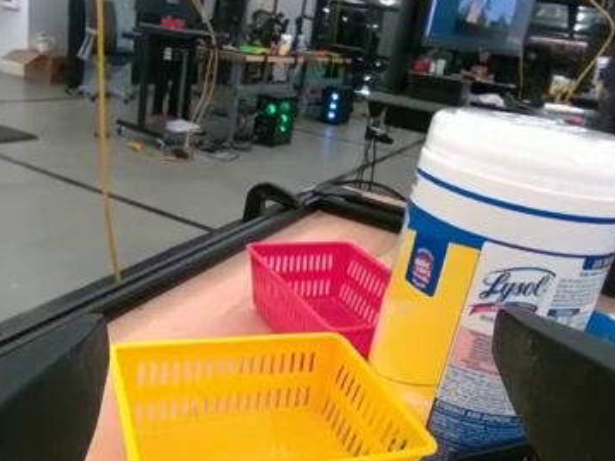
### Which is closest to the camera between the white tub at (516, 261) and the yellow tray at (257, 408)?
It's the white tub.

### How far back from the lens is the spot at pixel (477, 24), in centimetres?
I'd say 79.2 centimetres.

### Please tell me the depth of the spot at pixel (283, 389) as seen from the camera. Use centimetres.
It's roughly 35.2 centimetres from the lens.

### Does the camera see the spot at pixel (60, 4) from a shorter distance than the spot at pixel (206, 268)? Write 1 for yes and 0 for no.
0

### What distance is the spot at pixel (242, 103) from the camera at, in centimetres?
That's 397.6 centimetres.

